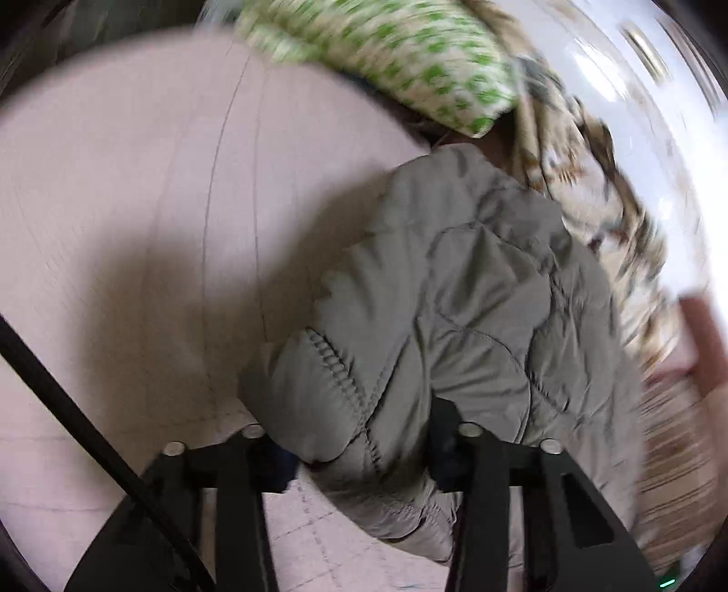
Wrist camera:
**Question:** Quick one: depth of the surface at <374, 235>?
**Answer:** Around 5.4 in

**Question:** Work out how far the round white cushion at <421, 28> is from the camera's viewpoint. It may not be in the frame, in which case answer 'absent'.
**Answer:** absent

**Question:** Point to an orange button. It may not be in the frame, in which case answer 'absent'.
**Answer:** absent

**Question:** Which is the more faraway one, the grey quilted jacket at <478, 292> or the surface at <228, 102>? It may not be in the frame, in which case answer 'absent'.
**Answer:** The surface at <228, 102>

